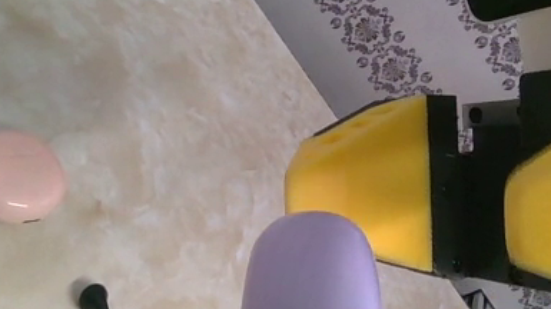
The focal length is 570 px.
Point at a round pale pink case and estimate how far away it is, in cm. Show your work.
Location: (12, 176)
Edge pixels: (12, 132), (12, 222)
Apparent size = 222 - 132 = 90 px
Physical size ≈ 4.6 cm
Distance = focal length · physical size / apparent size = 570 · 4.6 / 90 = 29.1 cm
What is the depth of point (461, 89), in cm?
68.1
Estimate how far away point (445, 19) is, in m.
0.66
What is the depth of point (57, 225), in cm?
30.2
